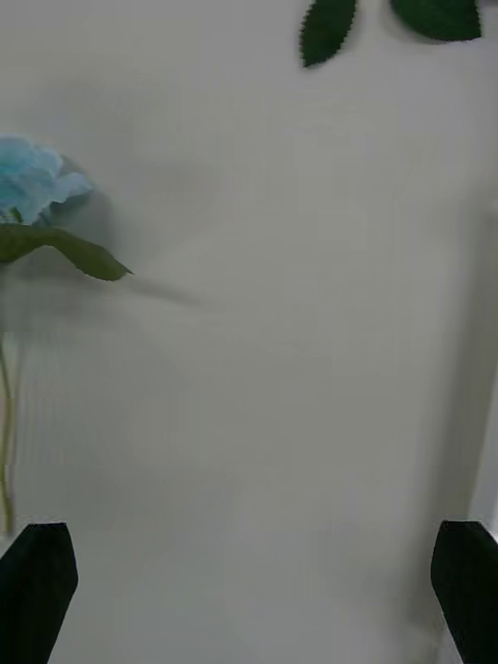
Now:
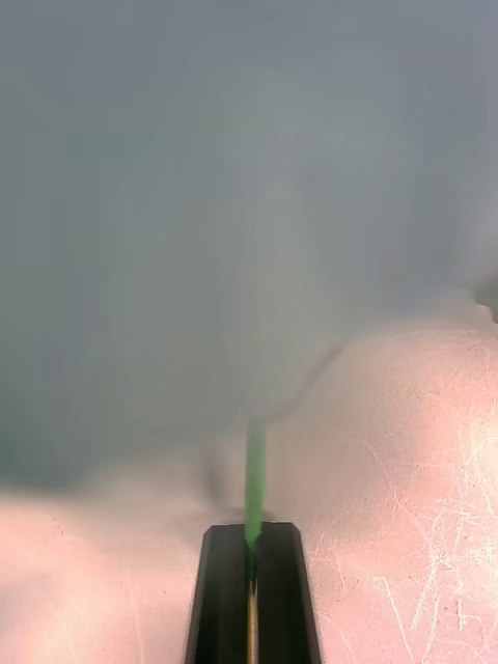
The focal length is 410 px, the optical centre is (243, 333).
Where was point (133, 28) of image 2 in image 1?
out of view
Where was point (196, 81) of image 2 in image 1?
out of view
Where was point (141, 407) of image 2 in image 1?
out of view
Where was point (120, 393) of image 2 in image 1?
out of view
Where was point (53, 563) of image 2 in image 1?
out of view
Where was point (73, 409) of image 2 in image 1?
out of view
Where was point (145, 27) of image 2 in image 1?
out of view
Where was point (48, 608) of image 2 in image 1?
out of view
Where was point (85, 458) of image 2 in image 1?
out of view
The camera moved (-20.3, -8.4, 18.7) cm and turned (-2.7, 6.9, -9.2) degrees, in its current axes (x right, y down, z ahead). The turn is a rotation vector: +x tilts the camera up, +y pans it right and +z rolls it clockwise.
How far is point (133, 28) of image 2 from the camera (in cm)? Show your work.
Same point in image 1: out of view, so can't triangulate
Depth ≈ 9.0 cm
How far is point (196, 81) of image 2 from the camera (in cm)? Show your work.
Same point in image 1: out of view, so can't triangulate
Depth ≈ 9.0 cm
